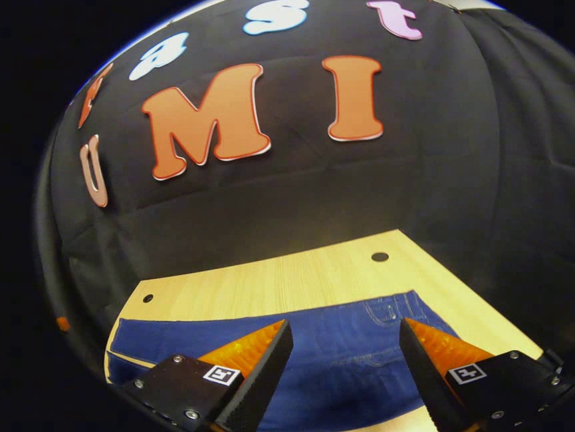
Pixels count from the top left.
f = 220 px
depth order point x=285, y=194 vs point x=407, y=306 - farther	point x=285, y=194
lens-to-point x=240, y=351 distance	9.5 centimetres
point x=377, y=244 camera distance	65.6 centimetres
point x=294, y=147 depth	49.1 centimetres
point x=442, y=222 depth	61.1 centimetres
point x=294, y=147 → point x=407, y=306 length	49.2 centimetres
